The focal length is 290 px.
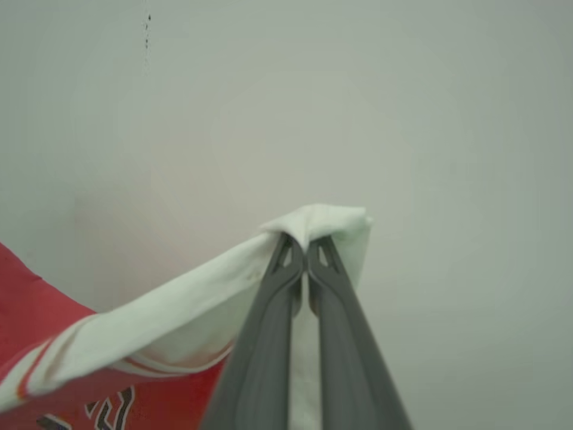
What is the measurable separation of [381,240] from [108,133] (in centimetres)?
35.9

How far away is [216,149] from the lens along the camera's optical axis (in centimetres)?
33.2

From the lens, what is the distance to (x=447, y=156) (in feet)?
0.946

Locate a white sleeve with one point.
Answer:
(172, 328)

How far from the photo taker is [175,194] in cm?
35.8

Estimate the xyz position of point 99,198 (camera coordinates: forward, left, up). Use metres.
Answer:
(0.397, 0.249, 0.022)

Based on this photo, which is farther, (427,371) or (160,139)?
(160,139)

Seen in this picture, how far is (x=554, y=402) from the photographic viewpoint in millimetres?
264

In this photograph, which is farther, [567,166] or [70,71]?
[70,71]

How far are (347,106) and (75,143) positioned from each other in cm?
36.0

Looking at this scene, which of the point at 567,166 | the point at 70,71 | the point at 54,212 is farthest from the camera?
the point at 54,212

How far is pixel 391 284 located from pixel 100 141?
0.396m

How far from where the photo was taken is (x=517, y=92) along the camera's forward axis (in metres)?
0.260

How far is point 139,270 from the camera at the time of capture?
0.393 metres

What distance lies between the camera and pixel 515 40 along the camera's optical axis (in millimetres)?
252

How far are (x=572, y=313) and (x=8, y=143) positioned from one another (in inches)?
29.47

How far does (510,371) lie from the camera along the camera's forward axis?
0.273m

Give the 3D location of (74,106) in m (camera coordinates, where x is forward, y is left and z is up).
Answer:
(0.390, 0.280, 0.143)
